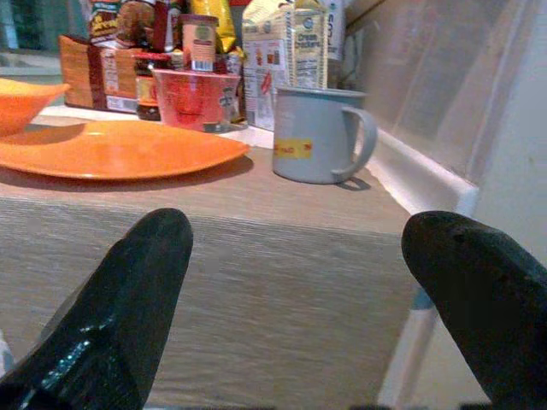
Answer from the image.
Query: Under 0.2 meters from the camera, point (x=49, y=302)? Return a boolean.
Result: False
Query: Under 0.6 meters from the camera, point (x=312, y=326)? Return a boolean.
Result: True
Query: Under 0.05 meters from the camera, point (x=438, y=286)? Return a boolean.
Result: False
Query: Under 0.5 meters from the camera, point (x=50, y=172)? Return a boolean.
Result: True
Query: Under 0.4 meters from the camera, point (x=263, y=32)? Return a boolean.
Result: False
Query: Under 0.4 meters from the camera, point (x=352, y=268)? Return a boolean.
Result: True
